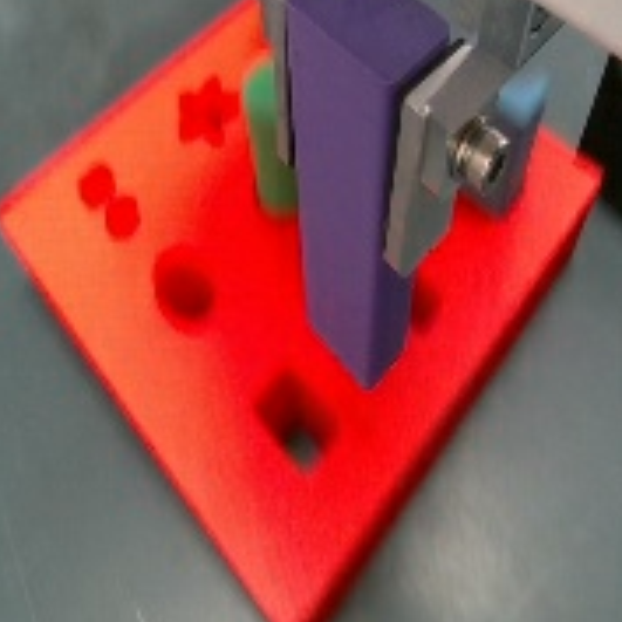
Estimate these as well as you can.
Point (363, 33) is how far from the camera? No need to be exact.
12 centimetres.
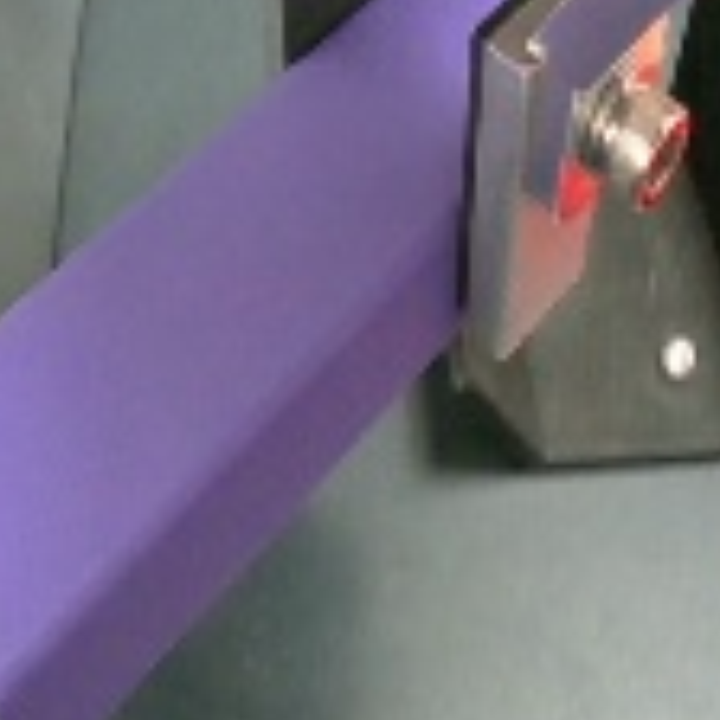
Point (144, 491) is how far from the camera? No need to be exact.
11 centimetres.
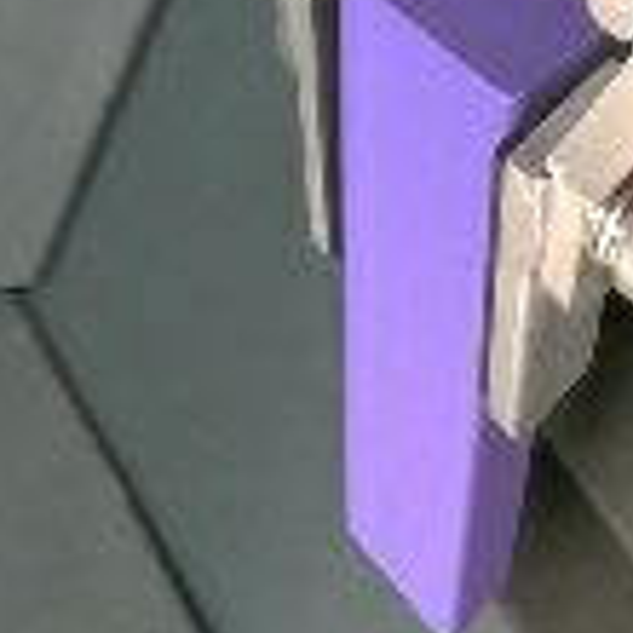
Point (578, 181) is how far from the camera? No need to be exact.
10 centimetres.
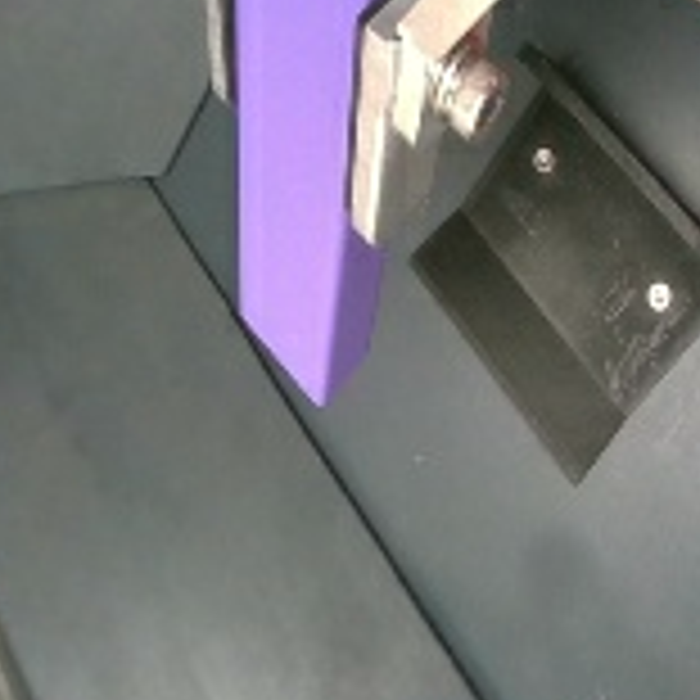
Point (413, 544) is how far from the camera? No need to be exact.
45 centimetres.
